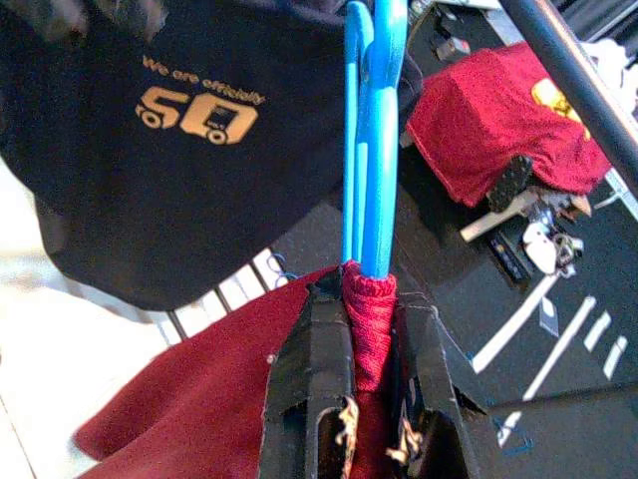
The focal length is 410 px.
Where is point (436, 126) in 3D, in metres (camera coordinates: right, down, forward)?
(0.353, -0.330, 1.221)

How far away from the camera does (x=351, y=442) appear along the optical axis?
63 mm

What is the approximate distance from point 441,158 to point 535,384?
30.70 inches

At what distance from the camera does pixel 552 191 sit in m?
1.13

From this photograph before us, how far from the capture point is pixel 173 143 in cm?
42.0

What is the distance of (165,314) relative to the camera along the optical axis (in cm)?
89.5

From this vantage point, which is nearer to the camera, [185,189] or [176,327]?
[185,189]

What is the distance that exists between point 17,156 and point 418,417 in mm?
519

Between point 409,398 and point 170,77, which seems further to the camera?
point 170,77

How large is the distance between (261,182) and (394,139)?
411 mm

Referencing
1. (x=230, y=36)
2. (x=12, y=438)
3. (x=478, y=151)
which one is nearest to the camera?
(x=230, y=36)

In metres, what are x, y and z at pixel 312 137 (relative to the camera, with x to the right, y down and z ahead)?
(-0.008, -0.103, 0.425)

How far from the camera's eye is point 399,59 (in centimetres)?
7.0

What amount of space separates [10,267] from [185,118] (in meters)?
0.66

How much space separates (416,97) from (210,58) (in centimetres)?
20.5

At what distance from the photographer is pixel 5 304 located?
77.0 centimetres

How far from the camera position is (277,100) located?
1.257 feet

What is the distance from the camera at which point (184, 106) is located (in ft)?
1.26

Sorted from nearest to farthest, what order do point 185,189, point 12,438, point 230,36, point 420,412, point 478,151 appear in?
1. point 420,412
2. point 230,36
3. point 185,189
4. point 12,438
5. point 478,151

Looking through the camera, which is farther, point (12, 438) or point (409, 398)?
point (12, 438)

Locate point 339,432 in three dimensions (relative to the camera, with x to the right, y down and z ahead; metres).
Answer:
(0.003, 0.031, 0.063)

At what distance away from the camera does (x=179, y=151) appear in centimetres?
42.9

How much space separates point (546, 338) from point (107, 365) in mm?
1364
